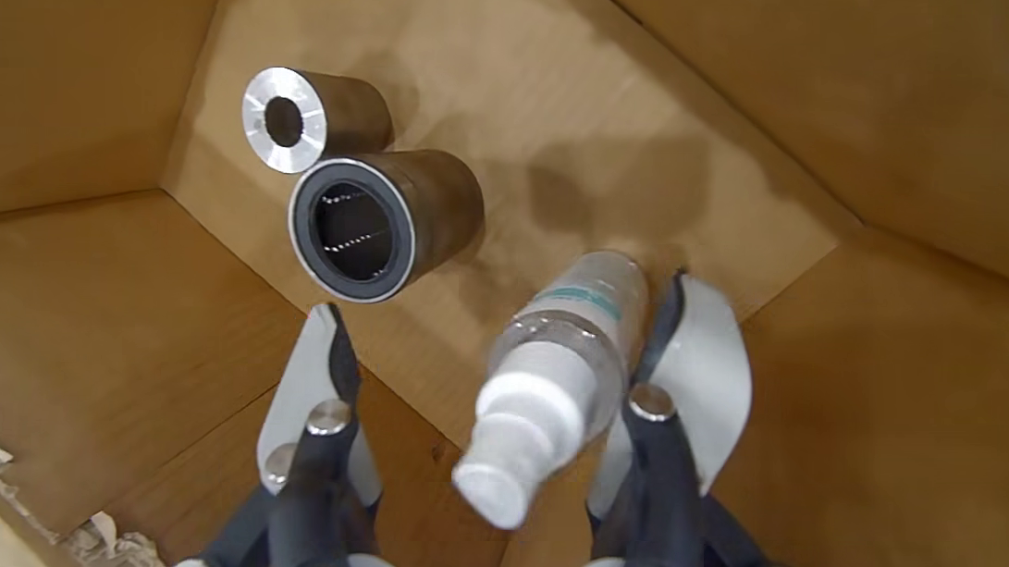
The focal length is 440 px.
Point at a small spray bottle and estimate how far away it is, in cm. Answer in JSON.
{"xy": [566, 369], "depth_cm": 9.2}
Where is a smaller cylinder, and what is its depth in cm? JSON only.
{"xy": [314, 114], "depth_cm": 16.1}
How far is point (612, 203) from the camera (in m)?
0.190
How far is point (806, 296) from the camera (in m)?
0.163
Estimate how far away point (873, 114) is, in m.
0.078
